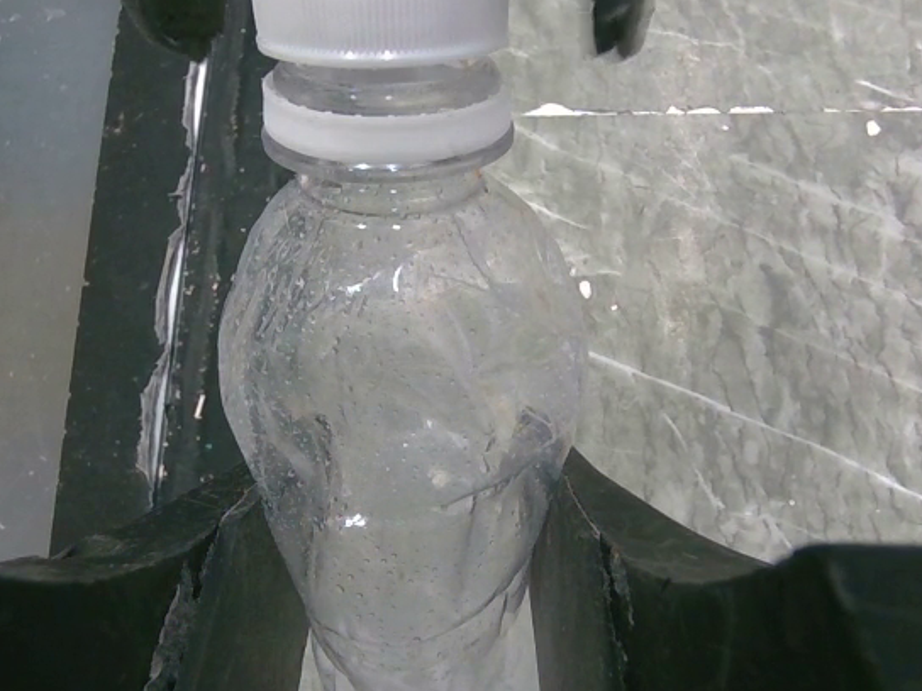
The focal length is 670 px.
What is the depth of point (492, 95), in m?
0.08
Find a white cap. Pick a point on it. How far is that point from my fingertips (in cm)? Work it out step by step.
Where the fingertips would meet: at (422, 431), depth ≈ 14.9 cm
White cap: at (334, 5), depth ≈ 6.8 cm
Forward = object depth - fingertip depth = 6.8 - 14.9 = -8.1 cm
Right of the fingertips ≈ -0.6 cm
Down from the fingertips ≈ -5.4 cm
Total distance = √(forward² + right² + down²) = √((-8.1)² + (-0.6)² + (-5.4)²) = 9.8 cm
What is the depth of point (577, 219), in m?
0.30
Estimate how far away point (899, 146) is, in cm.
28.6
